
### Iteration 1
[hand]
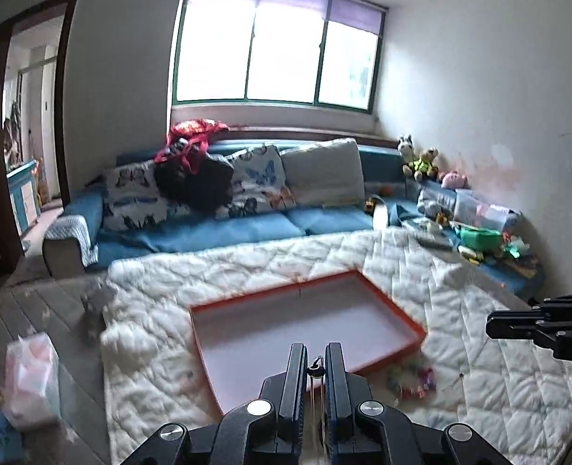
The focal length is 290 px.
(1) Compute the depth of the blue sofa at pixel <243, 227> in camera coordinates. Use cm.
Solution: About 170 cm.

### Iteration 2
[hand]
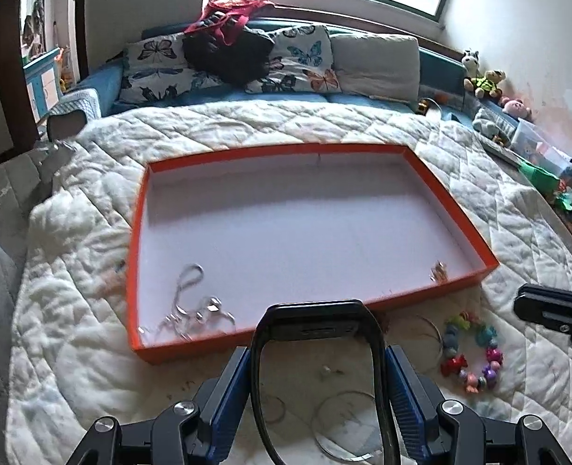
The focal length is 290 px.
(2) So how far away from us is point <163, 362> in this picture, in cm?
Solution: About 18 cm.

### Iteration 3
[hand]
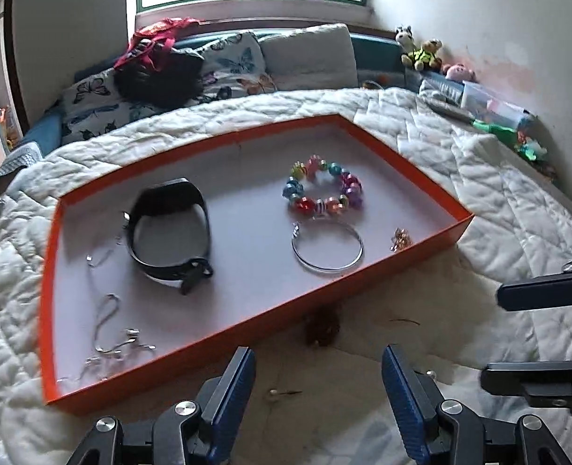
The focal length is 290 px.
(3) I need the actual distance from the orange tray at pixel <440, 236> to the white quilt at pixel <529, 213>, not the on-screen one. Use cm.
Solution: About 22 cm.
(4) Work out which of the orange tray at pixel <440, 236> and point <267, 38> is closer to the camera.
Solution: The orange tray at pixel <440, 236>.
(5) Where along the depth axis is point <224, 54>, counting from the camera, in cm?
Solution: About 153 cm.

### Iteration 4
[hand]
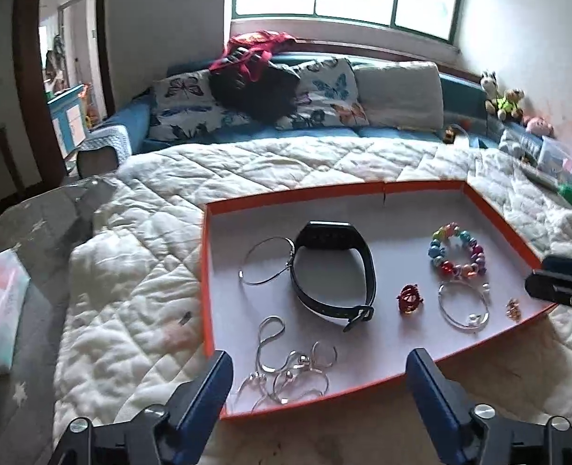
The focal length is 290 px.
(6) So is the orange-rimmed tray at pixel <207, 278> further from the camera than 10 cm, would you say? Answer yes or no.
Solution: Yes.
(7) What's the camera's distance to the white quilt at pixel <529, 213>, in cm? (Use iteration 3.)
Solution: About 28 cm.
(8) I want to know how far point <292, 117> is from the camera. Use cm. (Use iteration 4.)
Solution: About 159 cm.
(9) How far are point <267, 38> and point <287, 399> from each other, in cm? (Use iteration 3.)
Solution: About 202 cm.
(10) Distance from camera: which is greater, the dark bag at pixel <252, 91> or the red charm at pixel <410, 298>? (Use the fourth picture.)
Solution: The dark bag.
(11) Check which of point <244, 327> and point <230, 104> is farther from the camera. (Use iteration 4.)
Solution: Point <230, 104>.
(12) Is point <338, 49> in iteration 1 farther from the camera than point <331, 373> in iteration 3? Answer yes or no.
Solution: Yes.
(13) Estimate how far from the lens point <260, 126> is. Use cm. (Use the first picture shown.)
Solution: About 275 cm.
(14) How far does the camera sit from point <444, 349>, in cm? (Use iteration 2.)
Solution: About 20 cm.
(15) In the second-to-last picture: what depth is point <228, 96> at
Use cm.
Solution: About 152 cm.
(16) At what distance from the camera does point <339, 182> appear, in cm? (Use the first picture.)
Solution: About 225 cm.
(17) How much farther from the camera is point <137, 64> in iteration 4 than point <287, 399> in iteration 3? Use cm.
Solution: 147 cm.
